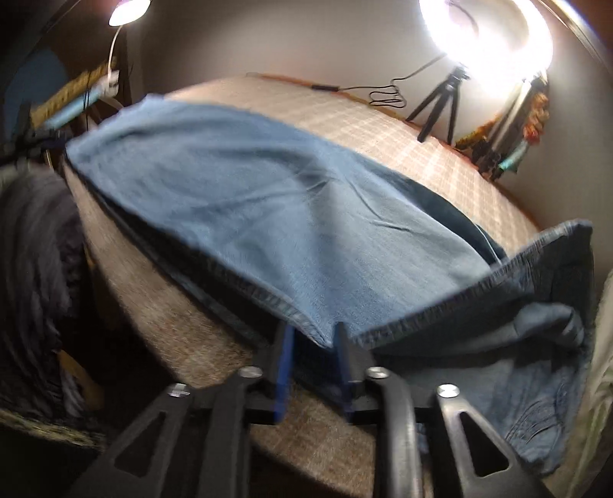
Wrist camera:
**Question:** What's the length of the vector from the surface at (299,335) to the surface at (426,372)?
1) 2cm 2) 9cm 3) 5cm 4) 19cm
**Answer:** 2

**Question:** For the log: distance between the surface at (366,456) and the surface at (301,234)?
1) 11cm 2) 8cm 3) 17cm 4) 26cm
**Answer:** 3

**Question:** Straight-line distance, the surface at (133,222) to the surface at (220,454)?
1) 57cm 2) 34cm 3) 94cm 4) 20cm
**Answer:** 4

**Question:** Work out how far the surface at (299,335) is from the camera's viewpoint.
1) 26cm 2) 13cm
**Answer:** 2

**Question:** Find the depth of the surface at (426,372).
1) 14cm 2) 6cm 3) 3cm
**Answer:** 1

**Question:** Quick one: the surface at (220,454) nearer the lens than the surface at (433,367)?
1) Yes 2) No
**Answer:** 1

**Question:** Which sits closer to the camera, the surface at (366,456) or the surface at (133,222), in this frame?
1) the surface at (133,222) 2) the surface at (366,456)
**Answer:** 2

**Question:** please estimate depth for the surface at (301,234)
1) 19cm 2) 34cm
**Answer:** 1

